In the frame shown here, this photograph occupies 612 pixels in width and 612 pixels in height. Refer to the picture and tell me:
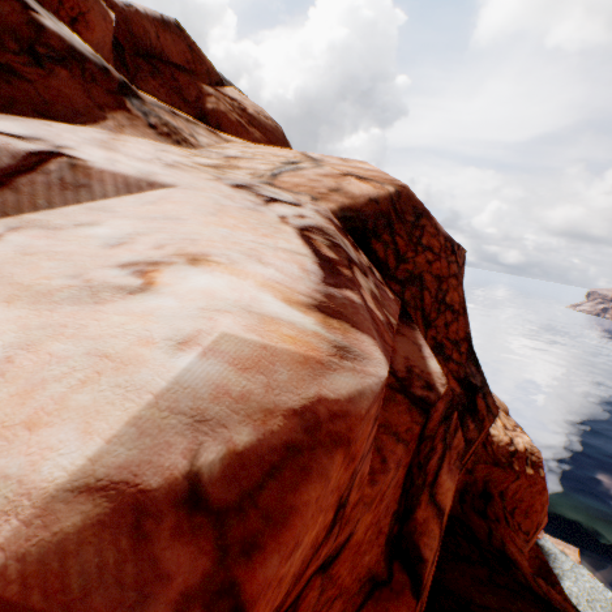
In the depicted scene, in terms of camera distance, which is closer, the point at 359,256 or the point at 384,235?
the point at 359,256

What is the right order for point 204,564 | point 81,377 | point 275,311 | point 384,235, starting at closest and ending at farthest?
point 204,564
point 81,377
point 275,311
point 384,235

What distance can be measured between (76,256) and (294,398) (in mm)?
2683

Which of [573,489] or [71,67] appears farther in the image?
[573,489]

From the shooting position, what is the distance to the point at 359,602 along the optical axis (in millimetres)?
5188

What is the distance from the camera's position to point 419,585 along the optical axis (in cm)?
584

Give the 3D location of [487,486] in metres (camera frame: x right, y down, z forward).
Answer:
(5.95, 5.97, 14.07)

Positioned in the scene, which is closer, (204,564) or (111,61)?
(204,564)

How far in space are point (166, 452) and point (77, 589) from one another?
67 cm

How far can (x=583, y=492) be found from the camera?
4515 cm

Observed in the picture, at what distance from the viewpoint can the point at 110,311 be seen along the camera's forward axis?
2978mm

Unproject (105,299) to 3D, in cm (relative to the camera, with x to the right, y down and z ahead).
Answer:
(-156, -5, 314)

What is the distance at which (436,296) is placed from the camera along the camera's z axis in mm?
8431

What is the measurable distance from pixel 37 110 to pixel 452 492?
9476 mm

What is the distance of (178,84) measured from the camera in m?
18.2

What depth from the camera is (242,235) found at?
4768 mm

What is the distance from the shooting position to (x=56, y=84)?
7727mm

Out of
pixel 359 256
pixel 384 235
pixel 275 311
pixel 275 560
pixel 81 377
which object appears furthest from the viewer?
pixel 384 235

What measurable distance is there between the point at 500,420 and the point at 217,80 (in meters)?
21.5

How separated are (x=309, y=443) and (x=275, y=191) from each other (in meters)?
5.90

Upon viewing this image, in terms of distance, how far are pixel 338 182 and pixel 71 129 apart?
5.00m

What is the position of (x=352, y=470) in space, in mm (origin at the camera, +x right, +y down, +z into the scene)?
(351, 1259, 3179)

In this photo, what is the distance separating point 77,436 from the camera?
6.61 ft
